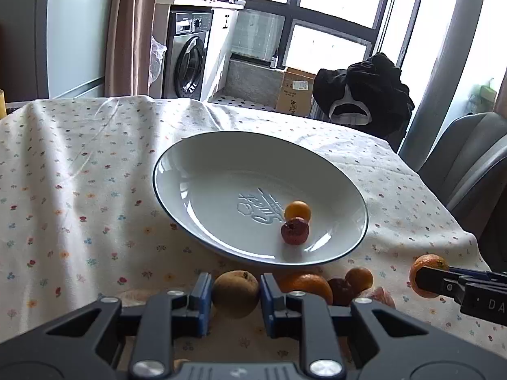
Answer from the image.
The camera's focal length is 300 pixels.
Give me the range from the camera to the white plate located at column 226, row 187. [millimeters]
314 millimeters
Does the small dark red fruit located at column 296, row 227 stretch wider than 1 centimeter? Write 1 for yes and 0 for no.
1
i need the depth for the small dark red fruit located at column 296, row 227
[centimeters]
25.7 centimeters
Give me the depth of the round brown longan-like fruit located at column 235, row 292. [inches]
4.9 inches
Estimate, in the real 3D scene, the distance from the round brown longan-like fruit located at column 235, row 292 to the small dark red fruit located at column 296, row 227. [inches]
5.7 inches
